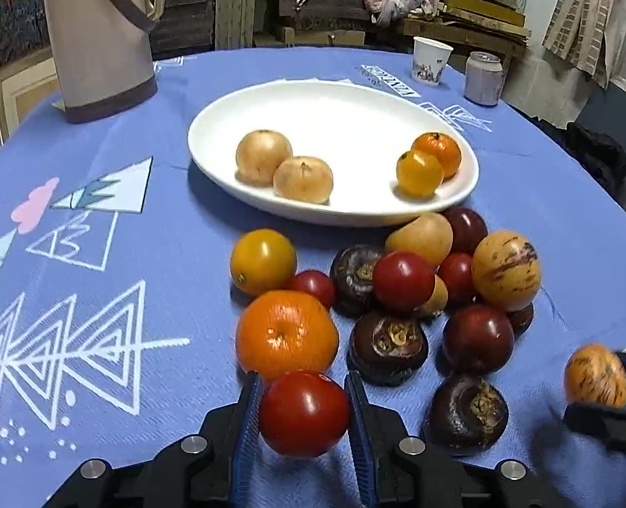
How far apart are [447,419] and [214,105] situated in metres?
0.33

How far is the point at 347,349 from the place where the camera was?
0.583 ft

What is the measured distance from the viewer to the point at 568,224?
0.29 metres

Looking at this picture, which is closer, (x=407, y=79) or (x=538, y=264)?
(x=538, y=264)

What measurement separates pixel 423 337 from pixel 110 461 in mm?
172

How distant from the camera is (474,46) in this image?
1256 millimetres

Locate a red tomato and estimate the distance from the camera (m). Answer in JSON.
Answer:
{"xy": [303, 414], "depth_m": 0.095}

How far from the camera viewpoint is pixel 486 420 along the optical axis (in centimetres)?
13.2

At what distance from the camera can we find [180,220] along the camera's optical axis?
24.2cm

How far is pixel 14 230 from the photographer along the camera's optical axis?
0.23 m

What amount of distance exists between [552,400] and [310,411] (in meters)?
0.17

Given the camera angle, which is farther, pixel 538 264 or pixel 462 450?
pixel 538 264

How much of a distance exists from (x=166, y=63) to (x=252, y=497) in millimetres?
704

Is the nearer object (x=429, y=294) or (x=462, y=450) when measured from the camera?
(x=462, y=450)

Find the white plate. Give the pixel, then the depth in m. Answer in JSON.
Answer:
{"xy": [335, 106], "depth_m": 0.376}

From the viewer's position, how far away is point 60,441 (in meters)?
0.12

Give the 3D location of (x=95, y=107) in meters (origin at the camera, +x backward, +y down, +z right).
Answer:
(-0.387, -0.224, -0.309)

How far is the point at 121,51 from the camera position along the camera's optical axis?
0.36 metres

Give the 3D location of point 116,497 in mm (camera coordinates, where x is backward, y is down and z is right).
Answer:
(-53, 55, -46)

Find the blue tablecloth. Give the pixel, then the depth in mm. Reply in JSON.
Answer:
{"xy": [81, 361], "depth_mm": 156}
